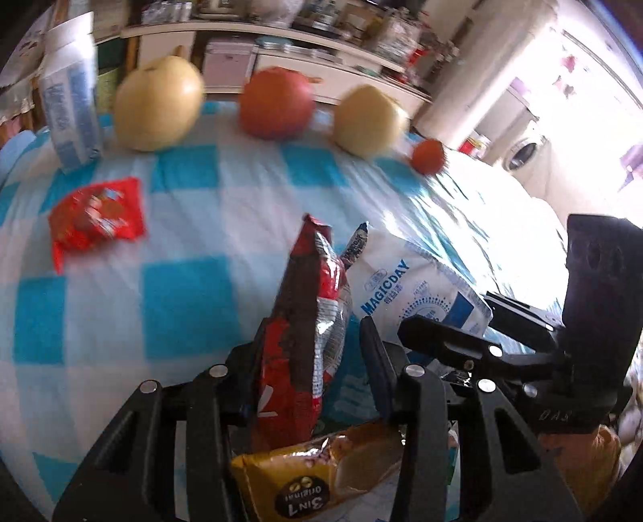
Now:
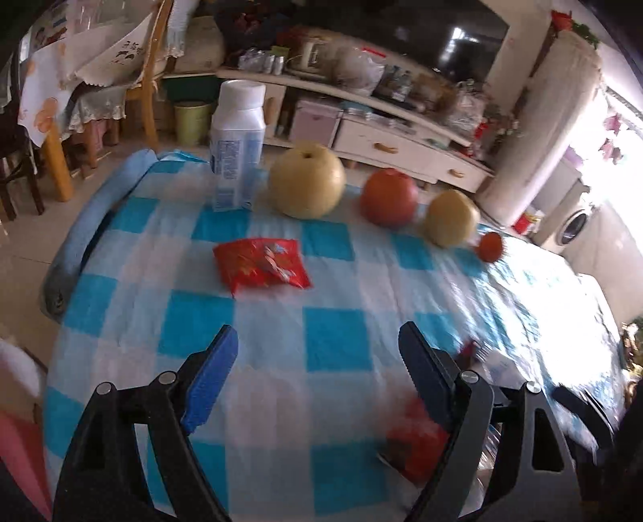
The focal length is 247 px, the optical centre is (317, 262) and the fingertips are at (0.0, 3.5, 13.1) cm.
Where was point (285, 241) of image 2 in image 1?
[122, 182]
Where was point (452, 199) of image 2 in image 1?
[366, 94]
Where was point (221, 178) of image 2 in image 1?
[55, 132]
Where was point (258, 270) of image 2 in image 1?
[75, 229]
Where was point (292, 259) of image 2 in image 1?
[128, 203]
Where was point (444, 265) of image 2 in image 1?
[364, 179]
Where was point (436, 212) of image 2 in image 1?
[345, 112]
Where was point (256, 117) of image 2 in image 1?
[76, 48]
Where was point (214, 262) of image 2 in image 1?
[49, 235]
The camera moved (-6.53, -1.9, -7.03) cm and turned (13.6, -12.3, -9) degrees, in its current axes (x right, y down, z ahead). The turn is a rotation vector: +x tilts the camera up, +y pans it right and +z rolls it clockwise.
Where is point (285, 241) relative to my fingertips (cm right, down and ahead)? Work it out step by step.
In image 1: (122, 182)
Lens distortion: too large to triangulate
Estimated depth ≈ 21.8 cm
Right of the camera = (x − centre x) × depth ÷ focal length = (285 − 317) × 21.8 ÷ 247 = -2.8 cm
Down from the camera = (y − centre y) × depth ÷ focal length = (241 − 262) × 21.8 ÷ 247 = -1.9 cm
From the fingertips = (right, down, depth) − fingertips = (-2.8, -1.9, 21.8) − (0.0, 3.5, 13.1) = (-2.8, -5.4, 8.7) cm
Between the fingers? no
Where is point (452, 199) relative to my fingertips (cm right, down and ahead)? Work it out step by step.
In image 1: (366, 94)
Lens distortion: too large to triangulate
Estimated depth ≈ 27.9 cm
Right of the camera ≈ 17.5 cm
Down from the camera ≈ -8.1 cm
From the fingertips = (right, down, depth) − fingertips = (17.5, -8.1, 27.9) − (0.0, 3.5, 13.1) = (17.5, -11.6, 14.8) cm
Between the fingers? no
